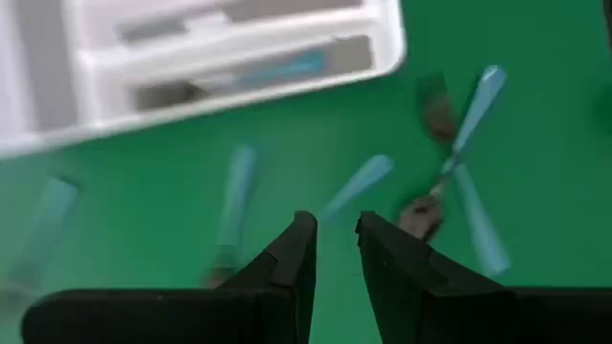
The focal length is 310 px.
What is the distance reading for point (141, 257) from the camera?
308 mm

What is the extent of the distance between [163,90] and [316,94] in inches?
5.88

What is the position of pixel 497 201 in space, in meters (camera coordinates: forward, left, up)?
(0.256, -0.158, -0.022)

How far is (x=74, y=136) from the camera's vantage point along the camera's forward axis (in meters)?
0.31

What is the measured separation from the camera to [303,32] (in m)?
0.28

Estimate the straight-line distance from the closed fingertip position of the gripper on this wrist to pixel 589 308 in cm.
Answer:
7.8

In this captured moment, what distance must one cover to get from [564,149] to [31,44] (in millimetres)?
513

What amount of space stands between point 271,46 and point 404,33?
11.8 centimetres

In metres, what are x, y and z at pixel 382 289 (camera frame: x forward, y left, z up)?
(0.082, -0.020, -0.031)

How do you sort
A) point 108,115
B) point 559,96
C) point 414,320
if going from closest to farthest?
point 414,320 → point 559,96 → point 108,115

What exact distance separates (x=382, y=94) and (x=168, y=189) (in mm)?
222

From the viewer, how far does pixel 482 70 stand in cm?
25.6

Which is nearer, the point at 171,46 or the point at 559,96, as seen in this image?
the point at 559,96

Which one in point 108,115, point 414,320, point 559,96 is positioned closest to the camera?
point 414,320

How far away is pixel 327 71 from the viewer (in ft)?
0.90

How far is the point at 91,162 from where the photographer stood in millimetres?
314

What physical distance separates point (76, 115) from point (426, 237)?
35.9cm

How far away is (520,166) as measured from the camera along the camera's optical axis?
0.830ft

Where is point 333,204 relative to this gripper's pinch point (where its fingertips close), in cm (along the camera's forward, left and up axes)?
(16.9, -1.2, -0.8)

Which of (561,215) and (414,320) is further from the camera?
(561,215)

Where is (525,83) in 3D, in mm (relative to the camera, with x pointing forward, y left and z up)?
(251, -178, 75)

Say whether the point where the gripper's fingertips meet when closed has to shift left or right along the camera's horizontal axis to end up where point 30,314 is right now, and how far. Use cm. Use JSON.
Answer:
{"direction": "left", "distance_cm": 4.1}

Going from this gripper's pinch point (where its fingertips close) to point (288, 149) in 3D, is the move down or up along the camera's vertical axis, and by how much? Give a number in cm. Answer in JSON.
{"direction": "up", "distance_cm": 4.2}

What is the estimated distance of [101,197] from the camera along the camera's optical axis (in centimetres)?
31.3

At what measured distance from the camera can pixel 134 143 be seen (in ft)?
1.00

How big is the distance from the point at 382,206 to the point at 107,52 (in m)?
0.29
